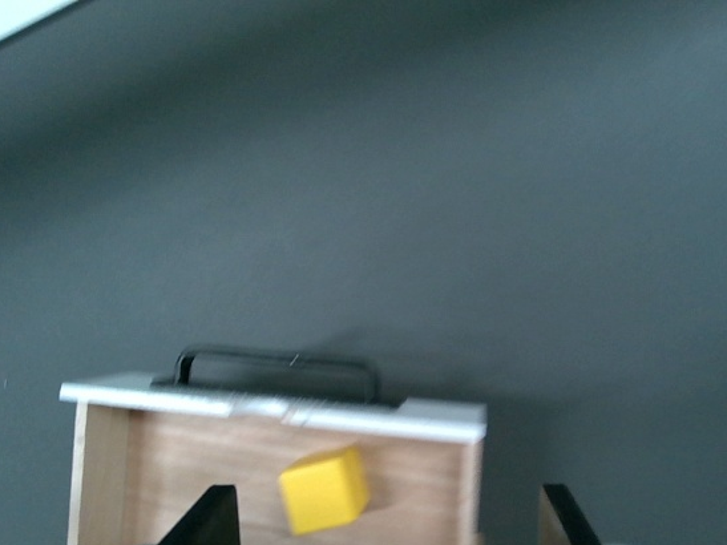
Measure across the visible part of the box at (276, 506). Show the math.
Real span ~ 31.8 cm
Edges: (70, 504), (476, 509)
Span in the image = sqrt((476 - 70)**2 + (509 - 504)**2) = 406 px
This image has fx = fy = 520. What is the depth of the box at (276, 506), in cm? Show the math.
Depth = focal length * real span / span in the image = 520 * 31.8 / 406 = 40.7 cm
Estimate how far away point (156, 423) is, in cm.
44.7
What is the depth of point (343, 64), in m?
0.508
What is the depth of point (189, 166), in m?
0.533
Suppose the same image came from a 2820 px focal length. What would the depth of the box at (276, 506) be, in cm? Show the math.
Depth = focal length * real span / span in the image = 2820 * 31.8 / 406 = 220.9 cm
